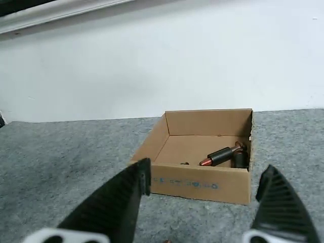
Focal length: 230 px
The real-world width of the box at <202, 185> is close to 0.166 meters.
